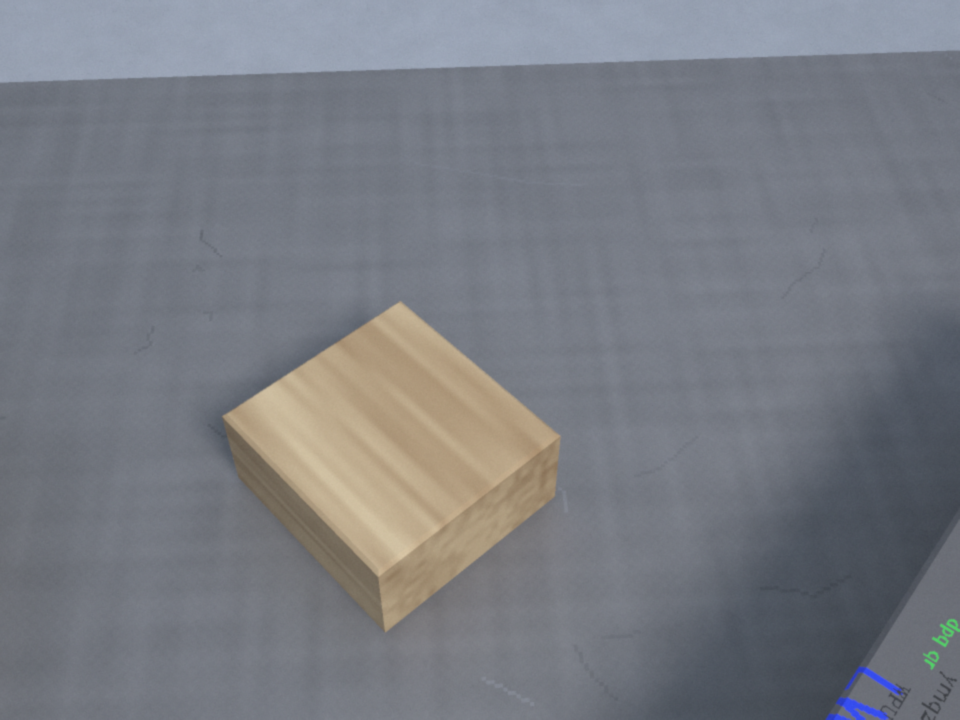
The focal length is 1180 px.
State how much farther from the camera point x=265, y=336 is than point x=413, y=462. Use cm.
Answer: 4.4 centimetres
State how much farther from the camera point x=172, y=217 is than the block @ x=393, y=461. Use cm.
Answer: 6.6 centimetres
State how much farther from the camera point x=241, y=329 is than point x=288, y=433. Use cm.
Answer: 4.2 centimetres
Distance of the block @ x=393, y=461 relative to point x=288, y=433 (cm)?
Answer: 1.9 centimetres
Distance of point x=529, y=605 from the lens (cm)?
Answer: 20.1 centimetres
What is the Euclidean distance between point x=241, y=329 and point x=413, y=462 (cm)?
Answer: 6.3 centimetres
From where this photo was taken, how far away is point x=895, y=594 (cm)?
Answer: 20.3 centimetres
